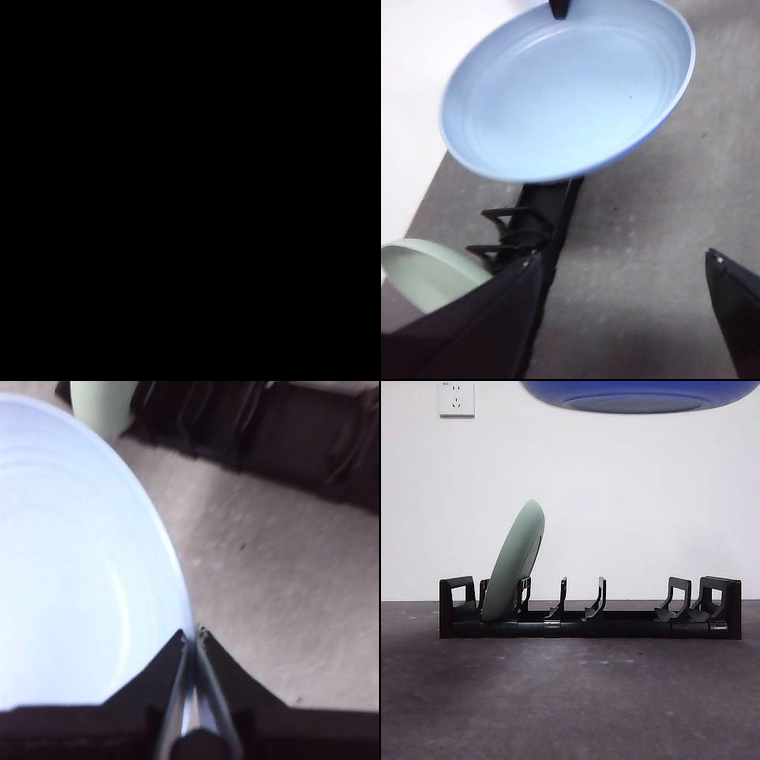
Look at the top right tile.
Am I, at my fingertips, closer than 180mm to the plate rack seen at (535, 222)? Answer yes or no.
No
